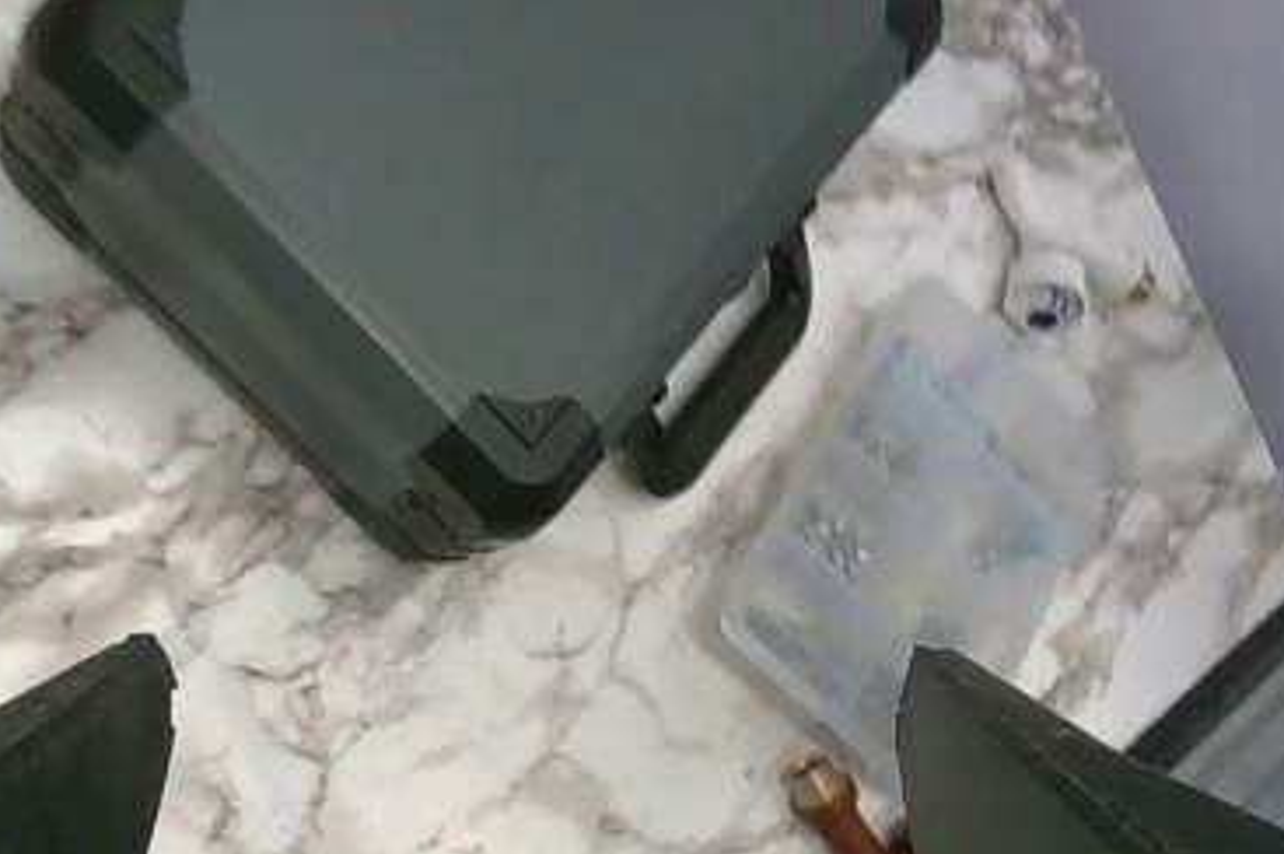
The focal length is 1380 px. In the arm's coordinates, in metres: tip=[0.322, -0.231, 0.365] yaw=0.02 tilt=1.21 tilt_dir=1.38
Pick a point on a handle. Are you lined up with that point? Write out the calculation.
Handle: pixel (669, 456)
Spot straight below the gripper: (51, 822)
Gap right in the picture ~ 0.216 m
Gap up in the picture ~ 0.148 m
Picture right, in the arm's axes = (cos(yaw), sin(yaw)) = (cos(0.02), sin(0.02)) = (1.000, 0.020)
Picture up, in the arm's axes = (-sin(yaw), cos(yaw)) = (-0.020, 1.000)
Move = gap right * picture right + gap up * picture up = 0.216 * (1.000, 0.020) + 0.148 * (-0.020, 1.000) = (0.213, 0.152) m
Target = tip + move = (0.322, -0.231) + (0.213, 0.152) = (0.535, -0.079) m
Distance to move = sqrt(0.213**2 + 0.152**2) = 0.262 m
Lined up (within 0.02 m)? 0.262 >= 0.02, so no
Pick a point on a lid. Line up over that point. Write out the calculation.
Lid: pixel (537, 36)
Spot straight below the gripper: (51, 822)
Gap right in the picture ~ 0.111 m
Gap up in the picture ~ 0.254 m
Picture right, in the arm's axes = (cos(yaw), sin(yaw)) = (cos(0.02), sin(0.02)) = (1.000, 0.020)
Picture up, in the arm's axes = (-sin(yaw), cos(yaw)) = (-0.020, 1.000)
Move = gap right * picture right + gap up * picture up = 0.111 * (1.000, 0.020) + 0.254 * (-0.020, 1.000) = (0.106, 0.256) m
Target = tip + move = (0.322, -0.231) + (0.106, 0.256) = (0.428, 0.025) m
Distance to move = sqrt(0.106**2 + 0.256**2) = 0.277 m
Lined up before moving (within 0.02 m)? 0.277 >= 0.02, so no
